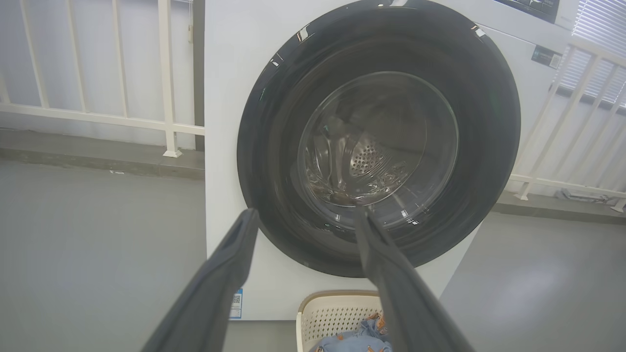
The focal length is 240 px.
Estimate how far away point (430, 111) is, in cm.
41.0
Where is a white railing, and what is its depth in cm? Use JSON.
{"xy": [166, 98], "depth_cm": 103.5}
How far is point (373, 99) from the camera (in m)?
0.403
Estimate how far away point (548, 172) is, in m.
1.446
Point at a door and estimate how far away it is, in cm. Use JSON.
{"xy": [274, 147], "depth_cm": 37.9}
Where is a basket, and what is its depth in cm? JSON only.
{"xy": [323, 313], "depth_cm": 54.0}
